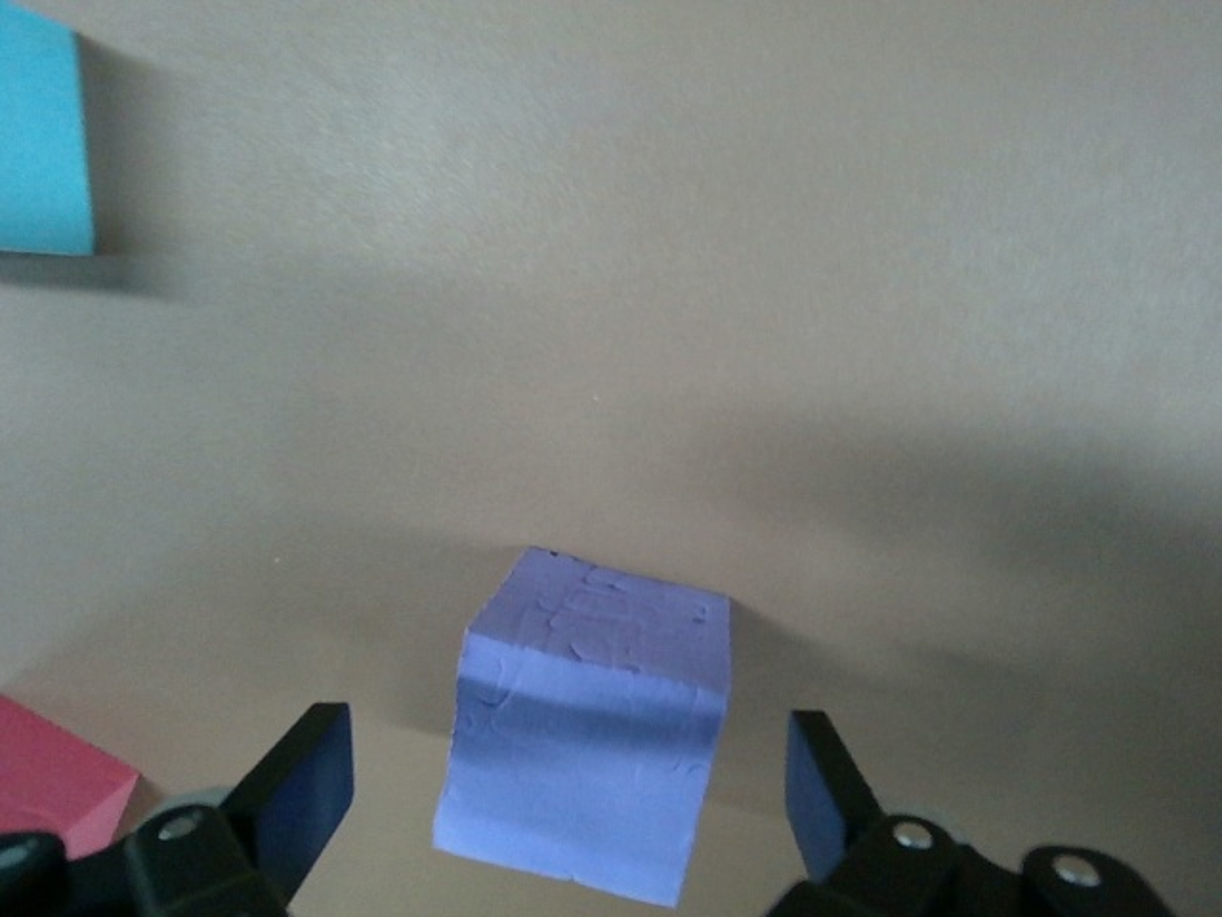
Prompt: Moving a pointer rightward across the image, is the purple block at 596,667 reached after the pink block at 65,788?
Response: yes

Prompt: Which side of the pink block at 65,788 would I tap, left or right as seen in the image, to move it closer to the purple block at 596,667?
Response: left

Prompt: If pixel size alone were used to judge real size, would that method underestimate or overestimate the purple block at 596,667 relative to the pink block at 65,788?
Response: overestimate

